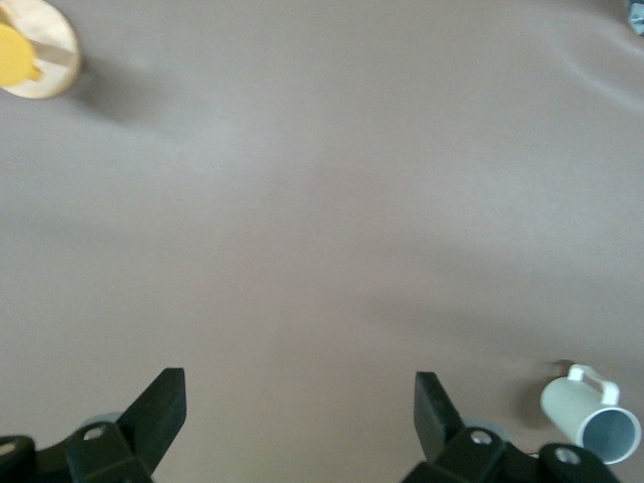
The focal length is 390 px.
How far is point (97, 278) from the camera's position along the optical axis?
0.581 m

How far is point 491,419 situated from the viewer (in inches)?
24.37

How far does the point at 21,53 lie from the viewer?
0.424 metres

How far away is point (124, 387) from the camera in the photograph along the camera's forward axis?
607 mm

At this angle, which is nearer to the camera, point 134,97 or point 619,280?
point 134,97

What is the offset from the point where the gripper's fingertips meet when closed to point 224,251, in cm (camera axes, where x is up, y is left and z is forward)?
(5.5, 13.8, 41.3)

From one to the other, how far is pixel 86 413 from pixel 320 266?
1.446 feet

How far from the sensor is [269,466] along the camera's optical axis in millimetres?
627

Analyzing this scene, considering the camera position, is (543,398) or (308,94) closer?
(308,94)

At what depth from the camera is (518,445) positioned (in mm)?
626

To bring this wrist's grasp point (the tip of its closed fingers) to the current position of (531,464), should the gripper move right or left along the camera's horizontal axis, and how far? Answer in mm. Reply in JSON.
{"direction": "right", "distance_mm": 65}

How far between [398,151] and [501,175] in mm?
155

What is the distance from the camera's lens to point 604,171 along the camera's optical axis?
1.853 ft

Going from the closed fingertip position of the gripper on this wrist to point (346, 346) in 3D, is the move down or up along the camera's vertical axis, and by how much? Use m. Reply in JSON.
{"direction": "down", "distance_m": 0.093}

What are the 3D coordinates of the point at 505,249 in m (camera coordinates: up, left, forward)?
(-0.005, -0.269, 0.580)

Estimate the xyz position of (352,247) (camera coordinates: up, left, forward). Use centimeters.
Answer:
(-0.2, -4.1, 57.8)

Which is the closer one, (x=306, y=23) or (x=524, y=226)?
(x=306, y=23)

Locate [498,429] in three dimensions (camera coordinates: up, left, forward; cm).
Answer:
(-29.5, -27.9, 62.1)

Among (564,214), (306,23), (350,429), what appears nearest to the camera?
(306,23)

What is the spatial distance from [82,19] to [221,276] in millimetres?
401

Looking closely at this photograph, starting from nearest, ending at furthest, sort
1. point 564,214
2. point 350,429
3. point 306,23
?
point 306,23 < point 564,214 < point 350,429

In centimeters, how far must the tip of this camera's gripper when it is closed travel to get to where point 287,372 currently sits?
46.3

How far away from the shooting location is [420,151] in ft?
1.835

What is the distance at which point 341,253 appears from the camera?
1.900ft

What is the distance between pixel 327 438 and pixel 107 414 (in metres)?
0.352

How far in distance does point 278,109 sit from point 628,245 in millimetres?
557

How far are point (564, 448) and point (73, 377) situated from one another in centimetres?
69.6
